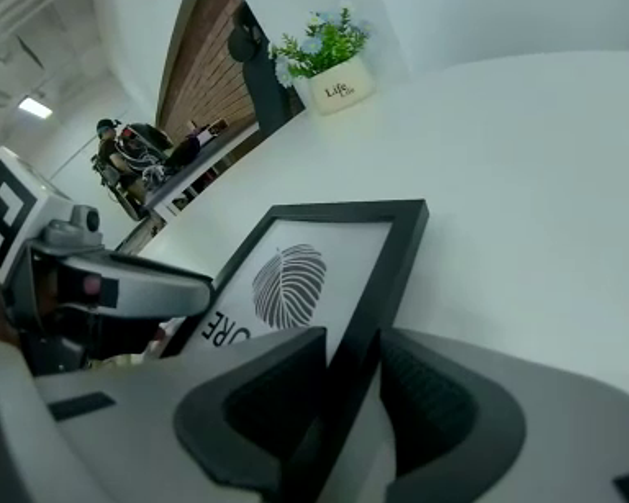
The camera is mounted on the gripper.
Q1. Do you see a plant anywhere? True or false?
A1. true

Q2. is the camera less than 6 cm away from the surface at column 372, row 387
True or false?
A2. false

